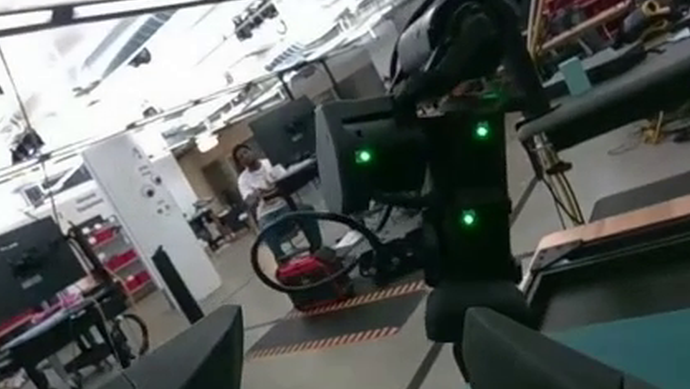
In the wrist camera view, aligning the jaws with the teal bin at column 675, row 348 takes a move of 26.5 centimeters to the right and 16.0 centimeters down.
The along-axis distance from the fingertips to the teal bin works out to 24.9 centimeters.
